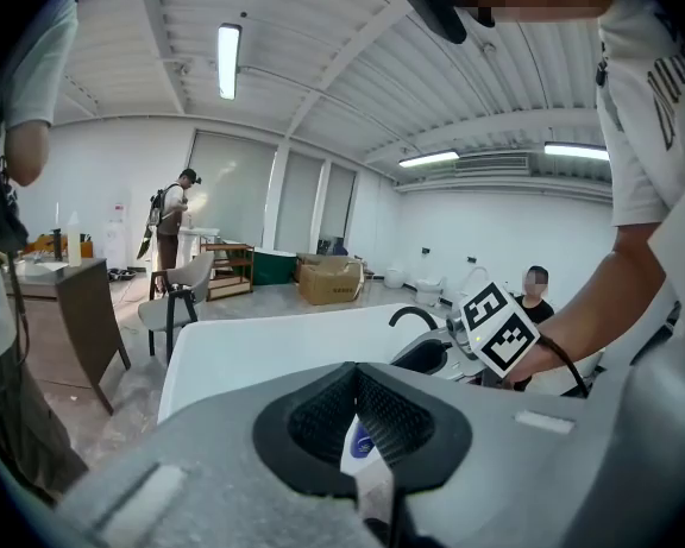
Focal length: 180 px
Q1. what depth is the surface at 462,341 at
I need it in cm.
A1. The surface at 462,341 sits about 19.1 centimeters away.

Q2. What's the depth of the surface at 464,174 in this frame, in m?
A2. Approximately 2.768 meters.

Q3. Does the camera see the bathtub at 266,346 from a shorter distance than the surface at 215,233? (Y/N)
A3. Y.

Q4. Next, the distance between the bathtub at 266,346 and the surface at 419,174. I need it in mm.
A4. 4784 millimeters

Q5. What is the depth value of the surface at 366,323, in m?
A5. That's 1.048 meters.

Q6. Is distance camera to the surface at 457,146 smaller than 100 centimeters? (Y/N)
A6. N.

